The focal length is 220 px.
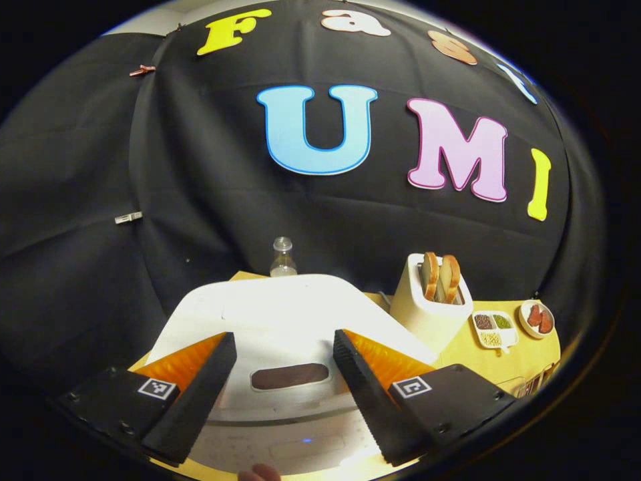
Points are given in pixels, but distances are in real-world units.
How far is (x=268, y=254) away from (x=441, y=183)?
55.9 cm

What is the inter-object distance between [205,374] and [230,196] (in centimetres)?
58.3

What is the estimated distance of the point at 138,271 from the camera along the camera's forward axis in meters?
0.593

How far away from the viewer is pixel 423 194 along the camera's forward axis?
522 millimetres

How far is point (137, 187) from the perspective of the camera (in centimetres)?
53.4

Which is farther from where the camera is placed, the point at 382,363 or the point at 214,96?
the point at 214,96

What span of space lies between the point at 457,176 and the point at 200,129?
29.76 inches

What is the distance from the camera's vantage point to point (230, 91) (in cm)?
44.5

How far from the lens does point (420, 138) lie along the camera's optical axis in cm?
46.7

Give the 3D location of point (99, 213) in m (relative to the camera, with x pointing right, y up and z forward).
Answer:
(-0.699, 0.111, 0.407)

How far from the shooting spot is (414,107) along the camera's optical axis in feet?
1.411

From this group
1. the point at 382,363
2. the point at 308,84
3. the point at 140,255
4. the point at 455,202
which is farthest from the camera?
the point at 140,255

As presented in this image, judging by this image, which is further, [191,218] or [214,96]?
[191,218]

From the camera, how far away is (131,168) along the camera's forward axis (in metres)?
0.493

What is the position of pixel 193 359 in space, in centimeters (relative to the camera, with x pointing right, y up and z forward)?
(-6.9, -7.8, 8.8)

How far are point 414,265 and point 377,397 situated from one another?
0.417m

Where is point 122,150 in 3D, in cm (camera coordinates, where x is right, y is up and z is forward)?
(-65.9, 37.4, 43.6)

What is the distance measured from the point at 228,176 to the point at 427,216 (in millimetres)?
577

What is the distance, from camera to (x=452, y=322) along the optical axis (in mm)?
291

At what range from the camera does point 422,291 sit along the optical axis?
1.153 ft

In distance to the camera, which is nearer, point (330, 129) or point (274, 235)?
point (330, 129)

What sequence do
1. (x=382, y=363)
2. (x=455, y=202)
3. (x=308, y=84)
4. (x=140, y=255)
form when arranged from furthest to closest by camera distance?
1. (x=140, y=255)
2. (x=455, y=202)
3. (x=308, y=84)
4. (x=382, y=363)

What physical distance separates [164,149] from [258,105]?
1.175 feet
